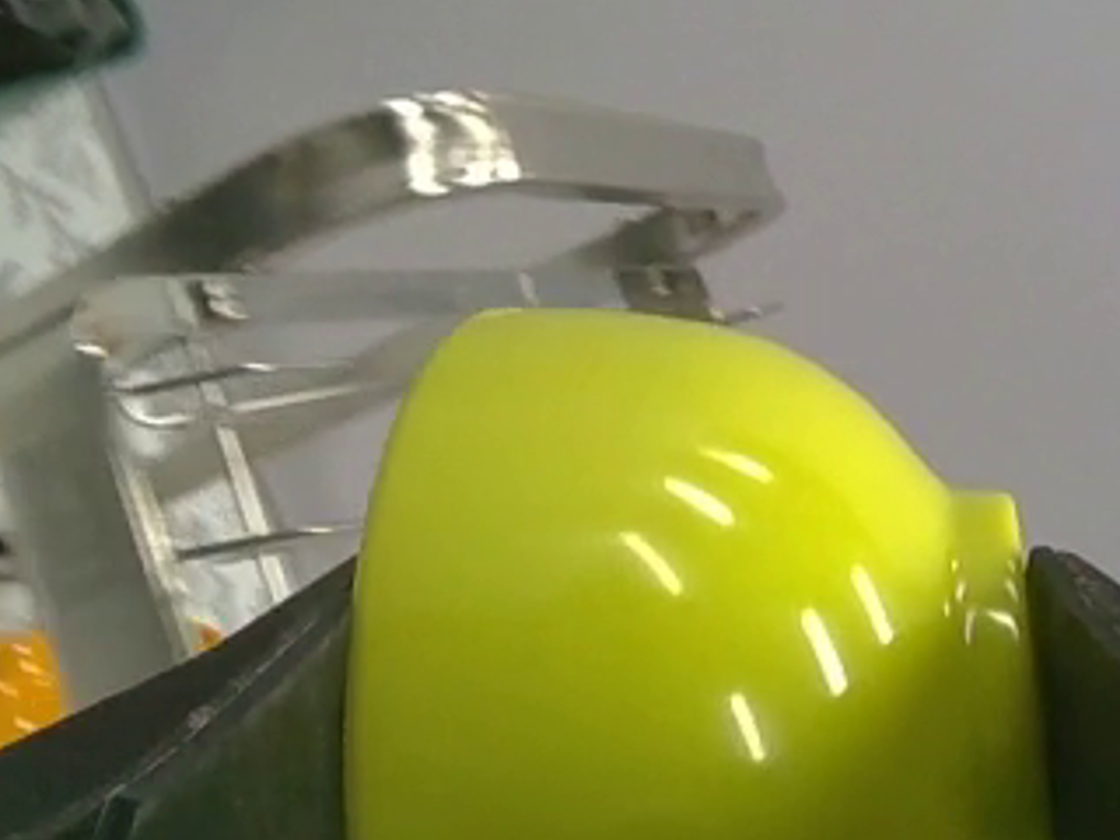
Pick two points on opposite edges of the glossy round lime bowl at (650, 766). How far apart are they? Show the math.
True size ~ 6.6 cm
Edges: (349, 797), (1038, 728)
Size in the image = sqrt((1038 - 349)**2 + (797 - 728)**2) = 692 px
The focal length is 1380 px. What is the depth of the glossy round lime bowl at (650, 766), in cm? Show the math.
Depth = focal length * true size / size in the image = 1380 * 6.6 / 692 = 13.2 cm
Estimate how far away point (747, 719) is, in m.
0.12
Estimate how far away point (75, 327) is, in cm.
22.9
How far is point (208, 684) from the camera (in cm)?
10.3
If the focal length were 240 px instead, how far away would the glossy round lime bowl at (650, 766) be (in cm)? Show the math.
Depth = focal length * true size / size in the image = 240 * 6.6 / 692 = 2.3 cm
